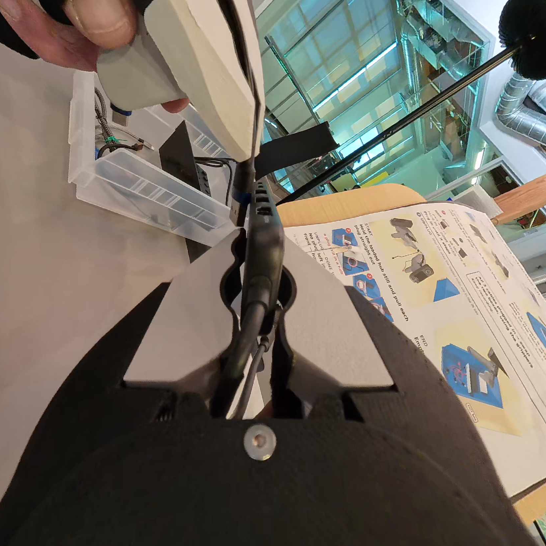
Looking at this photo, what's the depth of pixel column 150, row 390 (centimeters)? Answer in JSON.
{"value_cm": 6.2}
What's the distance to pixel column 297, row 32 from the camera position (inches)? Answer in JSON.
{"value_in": 178.4}
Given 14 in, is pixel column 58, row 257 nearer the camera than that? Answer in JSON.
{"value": true}
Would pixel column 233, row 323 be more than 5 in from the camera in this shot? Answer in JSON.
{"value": false}
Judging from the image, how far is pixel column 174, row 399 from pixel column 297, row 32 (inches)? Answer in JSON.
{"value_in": 244.7}
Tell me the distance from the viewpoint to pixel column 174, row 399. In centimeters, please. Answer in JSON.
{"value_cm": 6.2}
